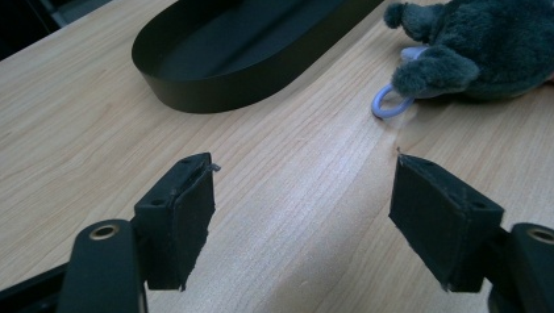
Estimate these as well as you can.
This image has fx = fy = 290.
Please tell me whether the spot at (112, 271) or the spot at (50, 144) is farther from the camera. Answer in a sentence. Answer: Out of the spot at (112, 271) and the spot at (50, 144), the one further from the camera is the spot at (50, 144).
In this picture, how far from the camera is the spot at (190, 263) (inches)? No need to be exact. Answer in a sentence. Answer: Looking through the camera, the spot at (190, 263) is about 3 inches away.
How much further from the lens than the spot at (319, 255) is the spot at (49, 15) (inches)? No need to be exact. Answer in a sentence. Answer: The depth gap between the spot at (319, 255) and the farther spot at (49, 15) is 48 inches.
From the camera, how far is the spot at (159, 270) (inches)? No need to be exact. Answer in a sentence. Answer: The distance between the lens and the spot at (159, 270) is 3 inches.
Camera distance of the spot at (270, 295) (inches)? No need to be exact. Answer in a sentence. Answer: Measured from the camera, the spot at (270, 295) is 5 inches away.
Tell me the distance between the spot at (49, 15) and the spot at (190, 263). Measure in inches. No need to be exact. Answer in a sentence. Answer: Between the spot at (49, 15) and the spot at (190, 263), the distance is 70 inches.
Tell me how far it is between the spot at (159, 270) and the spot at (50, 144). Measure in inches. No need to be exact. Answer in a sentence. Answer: The Euclidean distance from the spot at (159, 270) to the spot at (50, 144) measures 9 inches.
